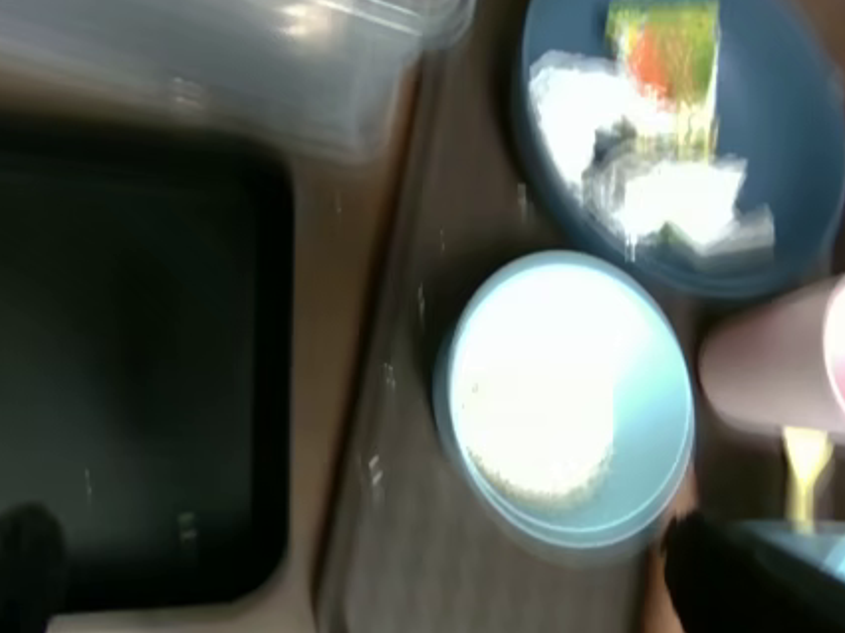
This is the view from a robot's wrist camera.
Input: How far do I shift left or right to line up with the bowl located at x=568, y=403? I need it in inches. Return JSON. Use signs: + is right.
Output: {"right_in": 3.9}
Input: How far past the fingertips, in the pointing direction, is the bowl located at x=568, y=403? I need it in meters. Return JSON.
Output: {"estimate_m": 0.192}
